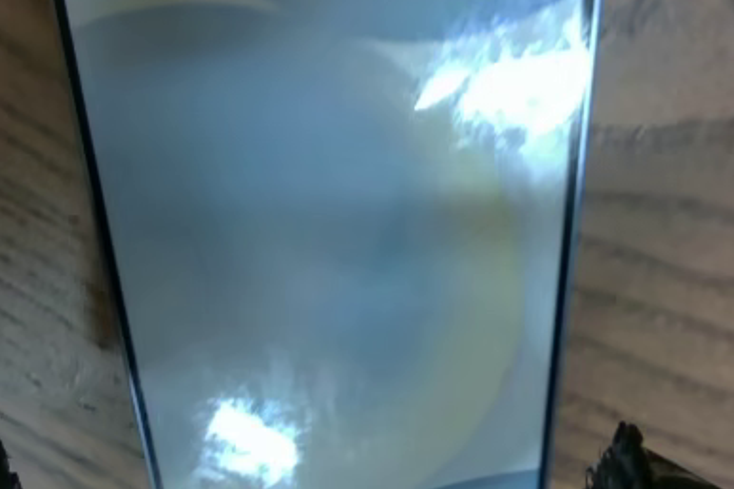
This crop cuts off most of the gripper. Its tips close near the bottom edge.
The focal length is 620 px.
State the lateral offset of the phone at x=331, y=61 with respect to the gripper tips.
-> right by 0.3cm
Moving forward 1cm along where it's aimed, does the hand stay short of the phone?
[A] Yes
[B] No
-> A
